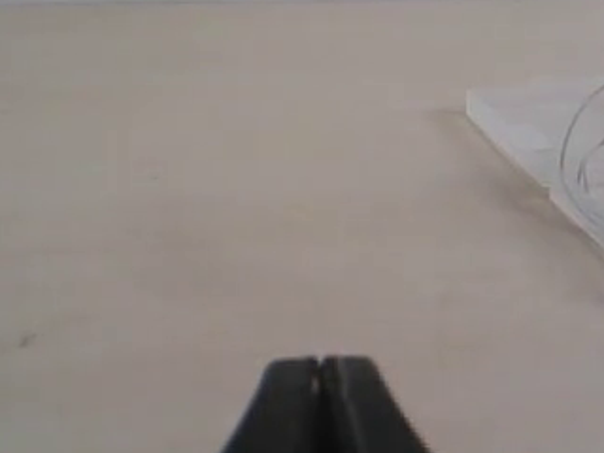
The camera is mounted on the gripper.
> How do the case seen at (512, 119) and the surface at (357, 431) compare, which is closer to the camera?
surface at (357, 431)
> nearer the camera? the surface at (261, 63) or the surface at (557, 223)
surface at (557, 223)
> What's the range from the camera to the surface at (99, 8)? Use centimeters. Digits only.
66.2
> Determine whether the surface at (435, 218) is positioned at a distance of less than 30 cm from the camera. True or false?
false
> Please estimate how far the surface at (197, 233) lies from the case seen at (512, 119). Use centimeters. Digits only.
22.6
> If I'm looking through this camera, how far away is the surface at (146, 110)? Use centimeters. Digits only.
54.7
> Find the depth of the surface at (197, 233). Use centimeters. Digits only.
45.5
